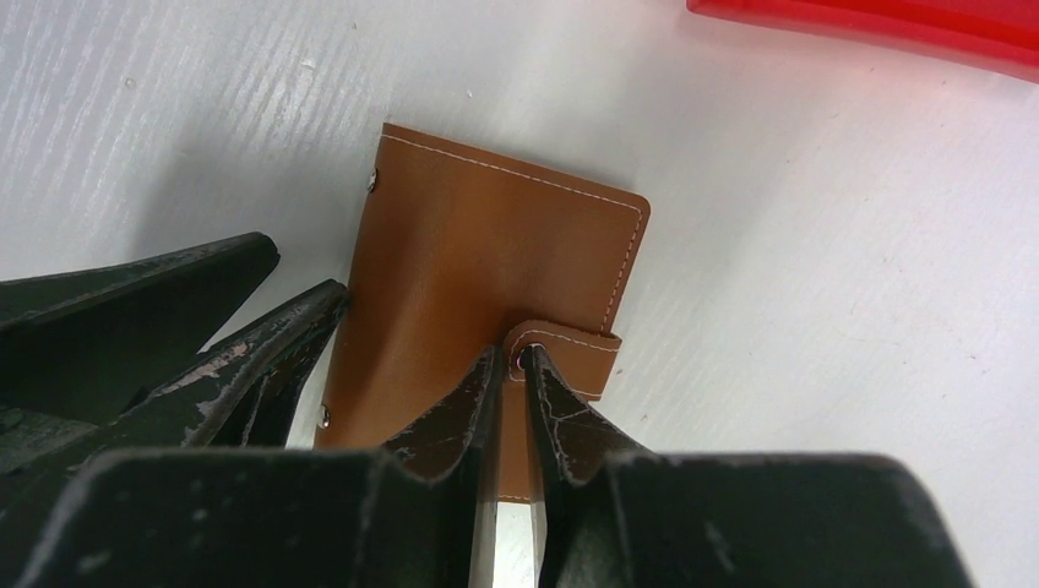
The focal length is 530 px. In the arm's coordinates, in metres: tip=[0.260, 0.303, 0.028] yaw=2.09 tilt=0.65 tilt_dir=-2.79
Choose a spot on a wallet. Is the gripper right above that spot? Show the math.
Wallet: pixel (499, 239)
Going straight down, the gripper lands at: (508, 347)
Offset right in the picture ≈ -0.002 m
Offset up in the picture ≈ 0.031 m
Picture right, in the arm's axes = (cos(yaw), sin(yaw)) = (cos(2.09), sin(2.09)) = (-0.496, 0.868)
Picture up, in the arm's axes = (-sin(yaw), cos(yaw)) = (-0.868, -0.496)
Move = offset right × picture right + offset up × picture up = -0.002 × (-0.496, 0.868) + 0.031 × (-0.868, -0.496) = (-0.026, -0.017) m
Goal = tip + move = (0.260, 0.303) + (-0.026, -0.017) = (0.234, 0.286) m
Length of the move = √((-0.026)² + (-0.017)²) = 0.031 m
Lined up (within 0.02 m)? 0.031 ≥ 0.02, so no
